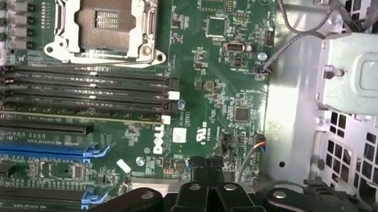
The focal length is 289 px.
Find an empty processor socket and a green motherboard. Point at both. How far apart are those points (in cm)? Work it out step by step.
Empty processor socket: pixel (107, 19), depth ~ 24.2 cm
Green motherboard: pixel (209, 47), depth ~ 24.8 cm
Offset in the image plane ~ 8.9 cm
Depth offset = 24.8 - 24.2 = 0.6 cm
Straight-line distance = sqrt(offset in the image plane**2 + depth offset**2) = sqrt(8.9**2 + 0.6**2) = 8.9 cm
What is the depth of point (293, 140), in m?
0.27
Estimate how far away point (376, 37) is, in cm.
17.0
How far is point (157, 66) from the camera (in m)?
0.25
